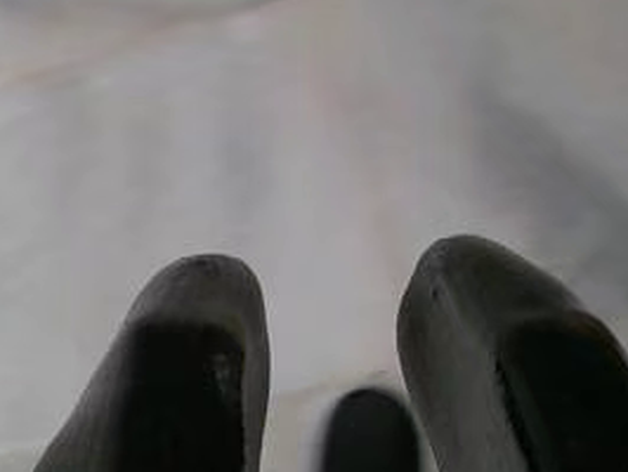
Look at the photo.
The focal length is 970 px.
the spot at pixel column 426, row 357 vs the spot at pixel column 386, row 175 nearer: The spot at pixel column 426, row 357
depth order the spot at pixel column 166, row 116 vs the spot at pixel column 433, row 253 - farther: The spot at pixel column 166, row 116
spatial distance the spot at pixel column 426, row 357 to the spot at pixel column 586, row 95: 69.0 cm
